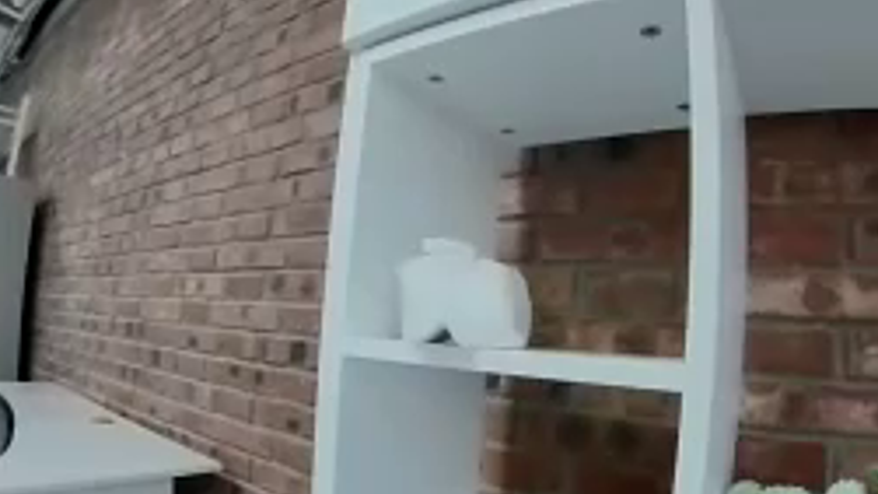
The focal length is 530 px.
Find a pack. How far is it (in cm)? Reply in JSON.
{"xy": [463, 296], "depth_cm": 33.0}
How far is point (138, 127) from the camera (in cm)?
131.4
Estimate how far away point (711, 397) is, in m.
0.26
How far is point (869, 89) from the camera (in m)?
0.38
